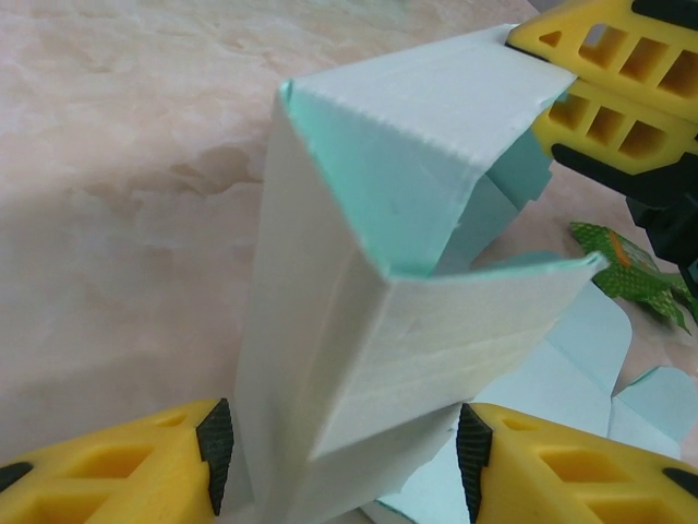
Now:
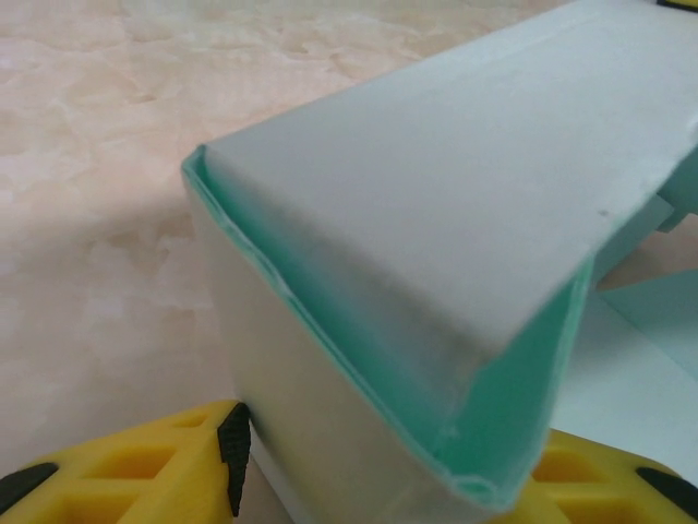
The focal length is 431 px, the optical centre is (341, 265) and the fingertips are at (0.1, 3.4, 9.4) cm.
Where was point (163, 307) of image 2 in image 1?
[143, 245]
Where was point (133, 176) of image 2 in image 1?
[100, 137]
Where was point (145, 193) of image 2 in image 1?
[114, 152]
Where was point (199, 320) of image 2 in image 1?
[176, 257]
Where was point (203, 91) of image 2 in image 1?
[154, 69]
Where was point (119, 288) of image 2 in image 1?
[101, 228]
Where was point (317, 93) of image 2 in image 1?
[256, 83]
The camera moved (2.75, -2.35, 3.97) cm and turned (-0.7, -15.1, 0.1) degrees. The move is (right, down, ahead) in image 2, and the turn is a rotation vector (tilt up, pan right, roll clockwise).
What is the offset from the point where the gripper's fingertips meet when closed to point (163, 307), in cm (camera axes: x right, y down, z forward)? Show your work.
In image 1: (143, 245)
Lens distortion: small
Corrected for the turn = (143, 245) rotated by (0.7, 15.1, -0.1) degrees = (268, 242)
Parallax in x = 268 − 163 = 105 px
Pixels from centre = 268 − 341 = -73 px
Depth = (focal length × move right − pixels from centre × move ahead) / parallax = (431 × 2.75 − (-73) × 3.97) / 105 = (1185.25 − (-289.81)) / 105 = 1475.06 / 105 = 14.0 cm
Right of the camera = (x − centre x) × depth / focal length = (163 − 341) × 14.0 / 431 = -5.8 cm
Down from the camera = (y − centre y) × depth / focal length = (307 − 265) × 14.0 / 431 = 1.4 cm
From the fingertips = (right, down, depth) − fingertips = (-5.8, 1.4, 14.0) − (0.1, 3.4, 9.4) = (-5.9, -2.0, 4.6) cm
Between the fingers? no
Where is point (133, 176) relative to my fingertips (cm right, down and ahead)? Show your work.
In image 1: (100, 137)
Lens distortion: small
Corrected for the turn = (100, 137) rotated by (0.7, 15.1, -0.1) degrees = (232, 145)
Parallax in x = 232 − 133 = 99 px
Pixels from centre = 232 − 341 = -109 px
Depth = (focal length × move right − pixels from centre × move ahead) / parallax = (431 × 2.75 − (-109) × 3.97) / 99 = (1185.25 − (-432.73)) / 99 = 1617.98 / 99 = 16.3 cm
Right of the camera = (x − centre x) × depth / focal length = (133 − 341) × 16.3 / 431 = -7.9 cm
Down from the camera = (y − centre y) × depth / focal length = (176 − 265) × 16.3 / 431 = -3.4 cm
From the fingertips = (right, down, depth) − fingertips = (-7.9, -3.4, 16.3) − (0.1, 3.4, 9.4) = (-8.0, -6.8, 6.9) cm
Between the fingers? no
